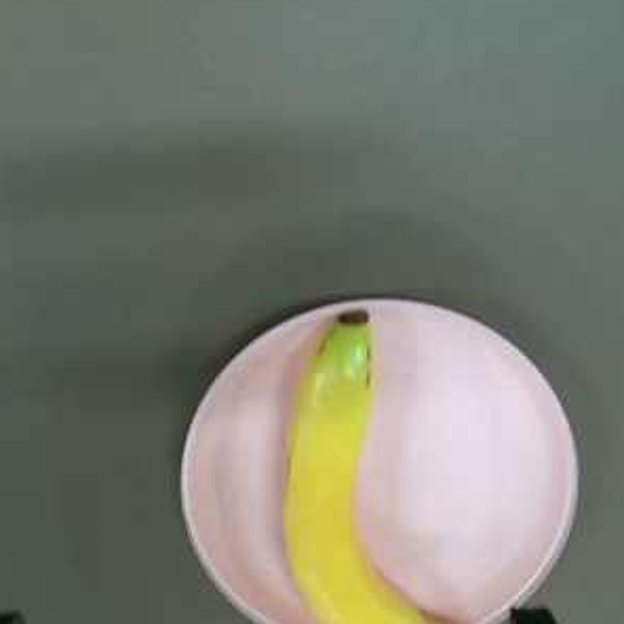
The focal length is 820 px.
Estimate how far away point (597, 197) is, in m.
0.390
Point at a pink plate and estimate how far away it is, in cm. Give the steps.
Location: (469, 469)
Edge pixels: (184, 511), (570, 434)
Size in pixels = √((570 - 184)² + (511 - 434)²) = 394 px
True size ≈ 20.1 cm
Distance from the camera = focal length × true size / size in pixels = 820 × 20.1 / 394 = 41.8 cm
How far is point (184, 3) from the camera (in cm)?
36.9
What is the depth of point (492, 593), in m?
0.436
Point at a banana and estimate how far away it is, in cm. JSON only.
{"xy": [355, 606], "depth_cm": 42.1}
